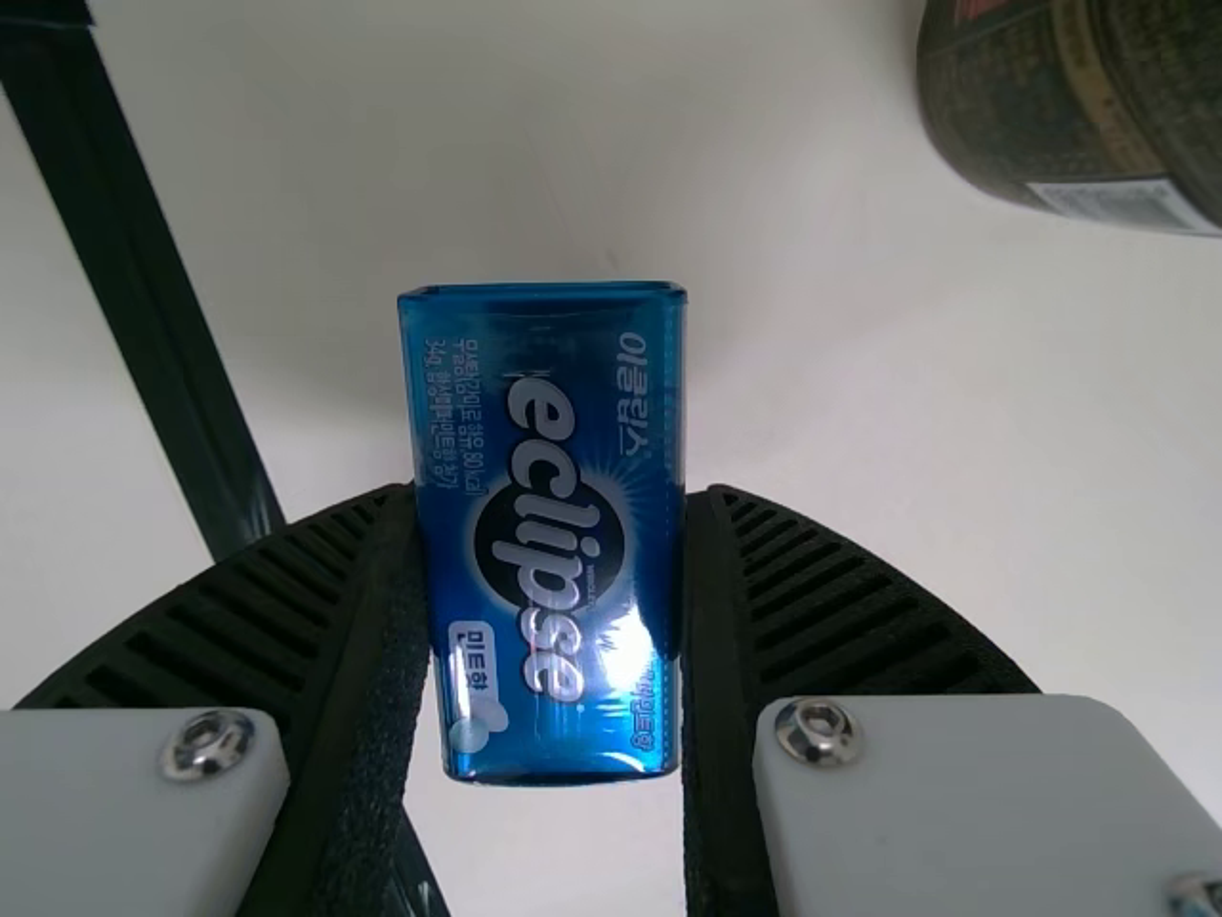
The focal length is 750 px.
### To push the black strip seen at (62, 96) aside, should the gripper travel along the left or right part of the frame?
left

### Suppose the black strip moved straight down the image without any sideways drift. Would it end up in the left half of the frame?
yes

